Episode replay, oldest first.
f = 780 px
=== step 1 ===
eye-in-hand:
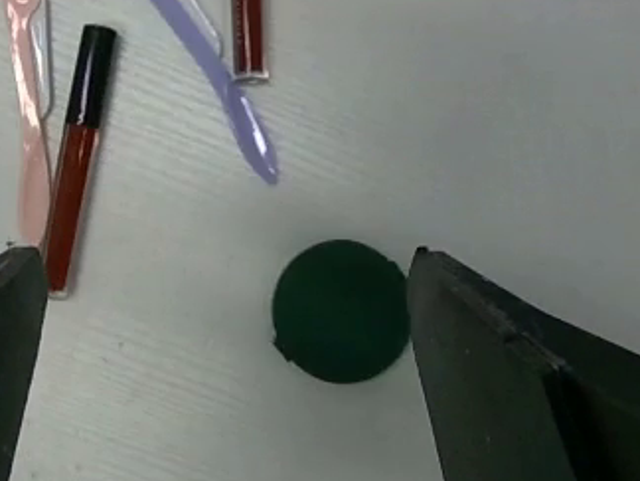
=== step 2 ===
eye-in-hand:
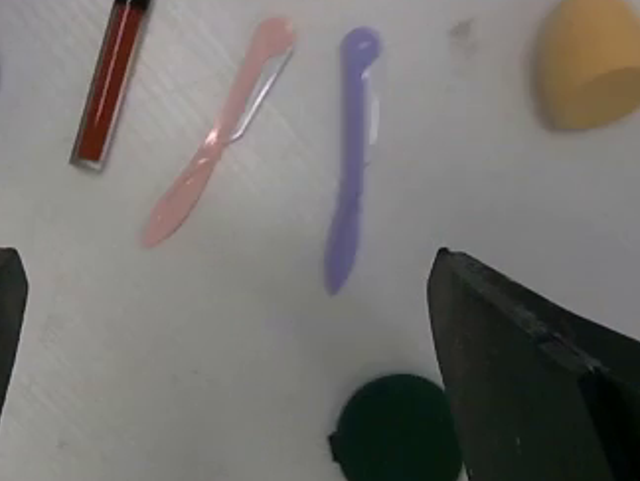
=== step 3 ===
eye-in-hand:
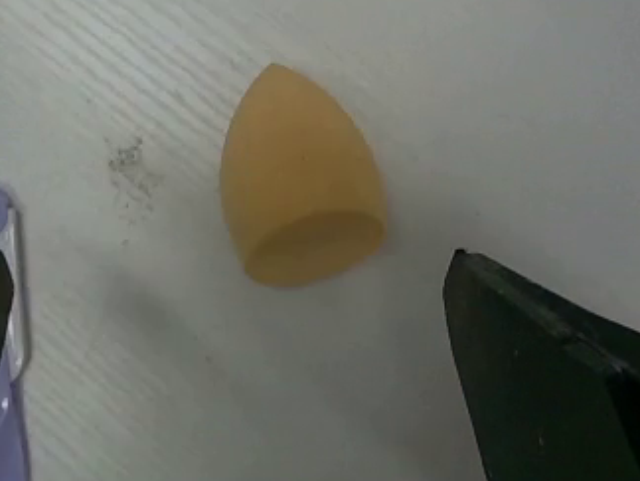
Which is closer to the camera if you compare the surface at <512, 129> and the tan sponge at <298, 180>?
tan sponge at <298, 180>
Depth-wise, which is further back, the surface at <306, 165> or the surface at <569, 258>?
surface at <569, 258>
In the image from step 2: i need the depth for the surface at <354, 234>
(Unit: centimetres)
33.2
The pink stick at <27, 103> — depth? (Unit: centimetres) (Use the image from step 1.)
28.5
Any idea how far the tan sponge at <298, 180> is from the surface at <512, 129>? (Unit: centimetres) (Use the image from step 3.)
7.2
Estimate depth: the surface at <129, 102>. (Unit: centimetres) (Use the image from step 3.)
20.9
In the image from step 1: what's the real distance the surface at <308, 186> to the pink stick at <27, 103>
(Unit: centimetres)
11.3
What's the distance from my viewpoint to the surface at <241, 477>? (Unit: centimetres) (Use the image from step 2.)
33.0
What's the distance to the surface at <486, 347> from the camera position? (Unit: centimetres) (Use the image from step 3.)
12.9
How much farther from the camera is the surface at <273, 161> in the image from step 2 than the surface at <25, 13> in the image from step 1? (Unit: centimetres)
4.4
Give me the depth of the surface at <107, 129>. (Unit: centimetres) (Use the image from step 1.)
28.9
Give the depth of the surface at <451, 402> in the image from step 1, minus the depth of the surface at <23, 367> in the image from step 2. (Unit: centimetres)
-18.7
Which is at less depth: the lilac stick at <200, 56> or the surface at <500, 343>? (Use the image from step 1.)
surface at <500, 343>
